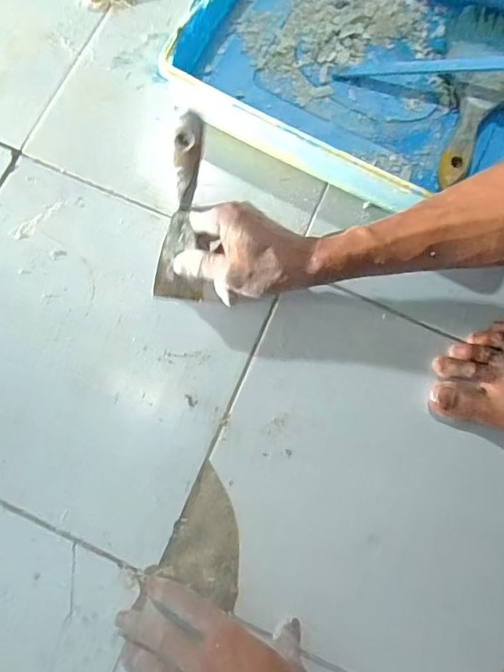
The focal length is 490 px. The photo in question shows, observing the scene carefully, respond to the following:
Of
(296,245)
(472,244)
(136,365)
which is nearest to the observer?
(472,244)

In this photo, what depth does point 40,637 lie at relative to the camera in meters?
0.411

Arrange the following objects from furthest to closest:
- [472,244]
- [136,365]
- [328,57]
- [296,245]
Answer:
1. [328,57]
2. [136,365]
3. [296,245]
4. [472,244]

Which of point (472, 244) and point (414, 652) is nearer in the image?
point (472, 244)

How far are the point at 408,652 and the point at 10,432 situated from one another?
1.259ft

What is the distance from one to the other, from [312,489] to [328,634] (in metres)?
0.112

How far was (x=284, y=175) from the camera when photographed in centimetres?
49.8

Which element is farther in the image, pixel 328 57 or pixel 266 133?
pixel 328 57

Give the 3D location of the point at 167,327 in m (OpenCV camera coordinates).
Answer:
(-0.081, -0.009, 0.461)

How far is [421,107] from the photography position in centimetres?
52.0

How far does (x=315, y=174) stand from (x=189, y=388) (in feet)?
0.810

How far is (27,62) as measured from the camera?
19.52 inches

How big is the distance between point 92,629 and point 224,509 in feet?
0.465

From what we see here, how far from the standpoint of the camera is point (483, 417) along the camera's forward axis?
45.4 centimetres

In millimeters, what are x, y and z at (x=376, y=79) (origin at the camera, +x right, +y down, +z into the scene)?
(133, -277, 516)

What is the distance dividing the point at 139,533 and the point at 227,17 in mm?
531

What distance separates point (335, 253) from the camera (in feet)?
1.270

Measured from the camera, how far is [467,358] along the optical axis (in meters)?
0.470

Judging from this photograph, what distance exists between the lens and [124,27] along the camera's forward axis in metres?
0.510

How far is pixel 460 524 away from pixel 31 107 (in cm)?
58.4

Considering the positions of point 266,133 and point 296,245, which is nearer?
point 296,245

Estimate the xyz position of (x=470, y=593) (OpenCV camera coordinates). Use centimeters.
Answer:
(18.4, 21.6, 44.8)

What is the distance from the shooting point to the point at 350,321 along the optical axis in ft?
1.579
